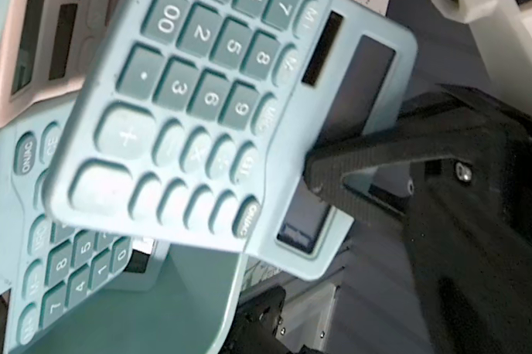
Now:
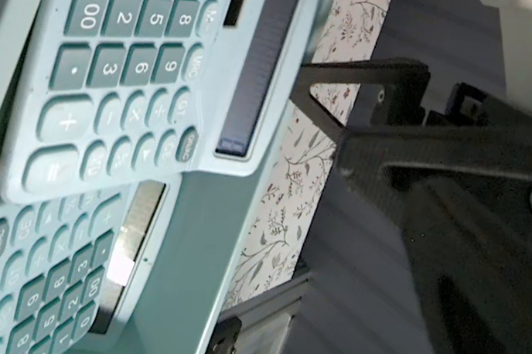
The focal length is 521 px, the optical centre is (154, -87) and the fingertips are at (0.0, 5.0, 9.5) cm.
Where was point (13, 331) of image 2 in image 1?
[50, 253]
